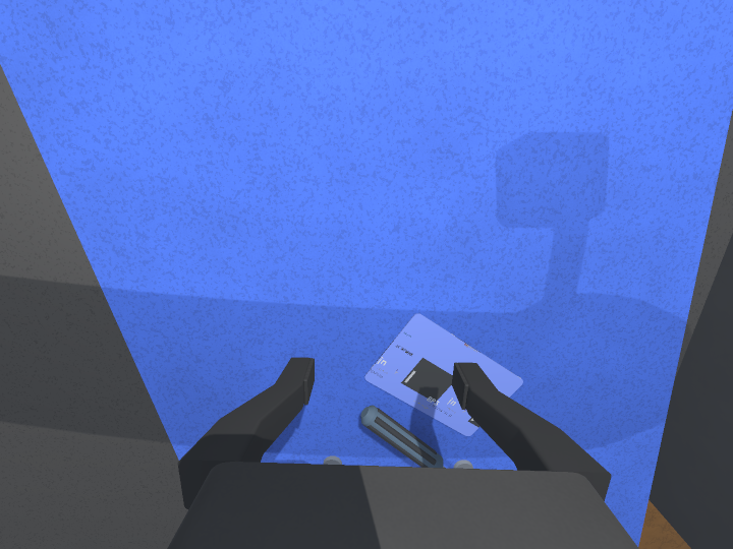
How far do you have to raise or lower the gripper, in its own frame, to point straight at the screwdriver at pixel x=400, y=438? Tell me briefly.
Just 65 mm down.
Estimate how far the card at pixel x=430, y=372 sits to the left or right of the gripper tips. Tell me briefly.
Maybe 30 mm to the right.
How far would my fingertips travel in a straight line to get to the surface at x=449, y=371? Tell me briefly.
63 mm away.
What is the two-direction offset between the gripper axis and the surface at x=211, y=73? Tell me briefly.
Approximately 76 mm to the left and 132 mm up.
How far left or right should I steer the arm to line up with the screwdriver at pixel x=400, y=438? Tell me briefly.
Should be 13 mm to the right.
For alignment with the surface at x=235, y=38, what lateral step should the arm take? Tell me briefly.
About 64 mm to the left, I think.
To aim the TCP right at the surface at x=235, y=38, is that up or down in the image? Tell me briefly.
Up, in its own frame.
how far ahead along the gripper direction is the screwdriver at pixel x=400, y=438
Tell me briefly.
30 mm.
